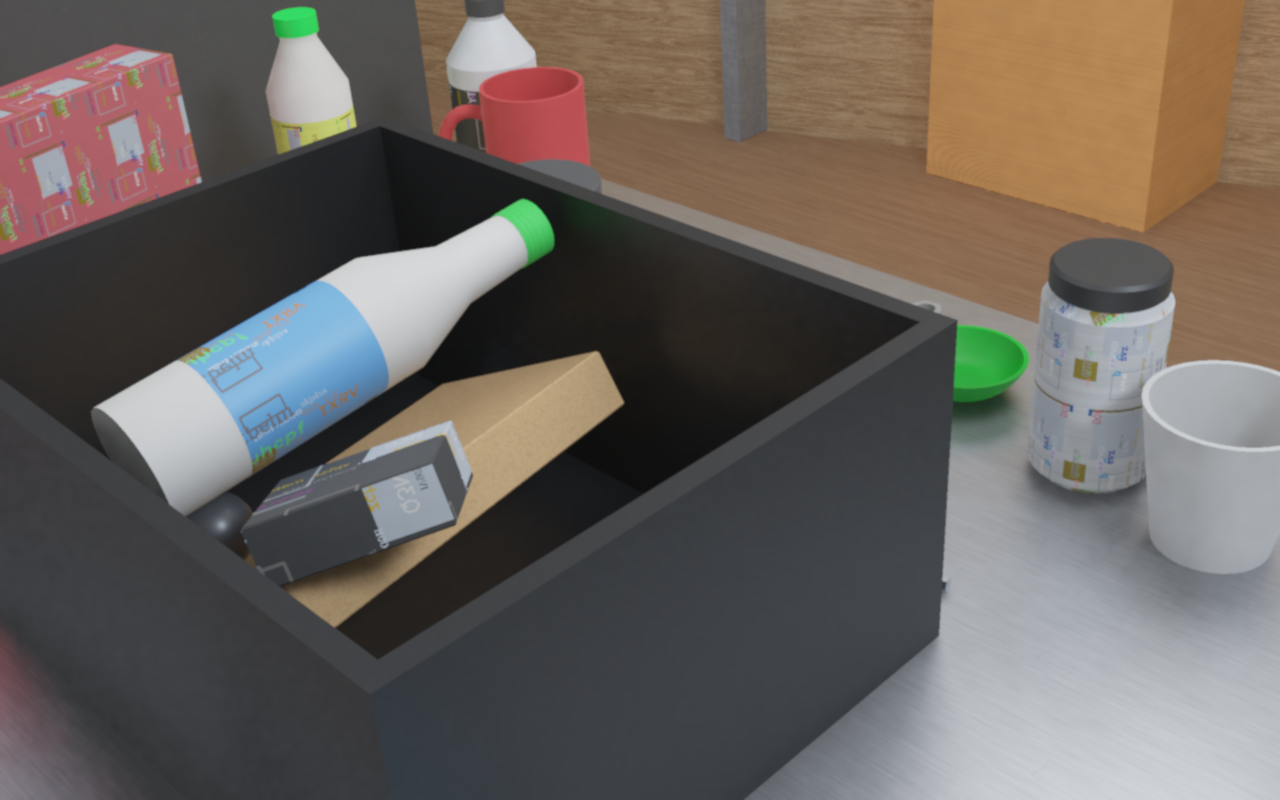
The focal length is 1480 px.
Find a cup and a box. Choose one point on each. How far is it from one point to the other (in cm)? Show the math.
Cup: at (1211, 482), depth ≈ 69.5 cm
Box: at (360, 505), depth ≈ 59.1 cm
Offset in the image plane ≈ 38.0 cm
Depth offset = 69.5 - 59.1 = 10.4 cm
Distance = sqrt(offset in the image plane^2 + depth offset^2) = sqrt(38.0^2 + 10.4^2) = 39.4 cm
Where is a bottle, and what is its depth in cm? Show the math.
Position in the image: (306, 361)
Opposite edges: (300, 290), (364, 402)
Apparent size = sqrt((364 - 300)^2 + (402 - 290)^2) = 129 px
Real size ≈ 5.8 cm
Depth = focal length * real size / apparent size = 1480 * 5.8 / 129 = 66.5 cm
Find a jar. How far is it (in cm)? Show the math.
Position in the image: (1098, 361)
Opposite edges: (1090, 492), (1113, 238)
Apparent size = sqrt((1113 - 1090)^2 + (492 - 238)^2) = 255 px
Real size ≈ 13.4 cm
Depth = focal length * real size / apparent size = 1480 * 13.4 / 255 = 77.8 cm
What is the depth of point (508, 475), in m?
0.697
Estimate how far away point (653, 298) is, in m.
0.736
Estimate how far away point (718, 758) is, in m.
0.595
